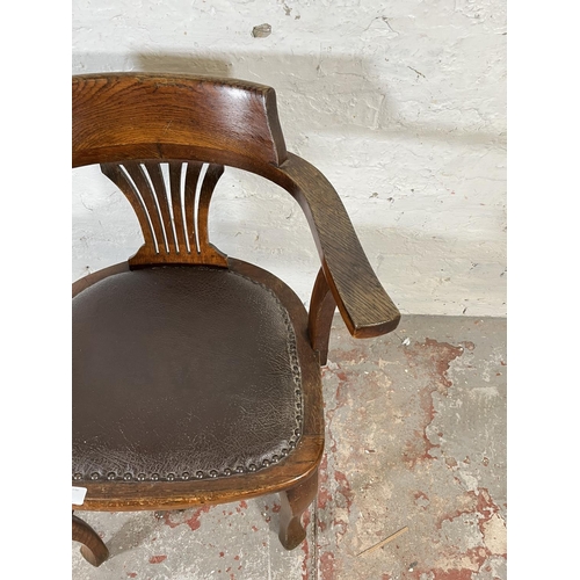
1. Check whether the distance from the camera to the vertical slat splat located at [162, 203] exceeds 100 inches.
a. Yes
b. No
b
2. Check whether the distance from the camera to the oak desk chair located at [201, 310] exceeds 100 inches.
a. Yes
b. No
b
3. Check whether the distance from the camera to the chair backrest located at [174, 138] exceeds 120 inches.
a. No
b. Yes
a
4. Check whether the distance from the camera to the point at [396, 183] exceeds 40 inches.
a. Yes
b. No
a
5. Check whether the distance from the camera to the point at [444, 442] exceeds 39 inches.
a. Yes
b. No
a
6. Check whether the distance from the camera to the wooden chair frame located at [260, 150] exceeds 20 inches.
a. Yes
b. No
a
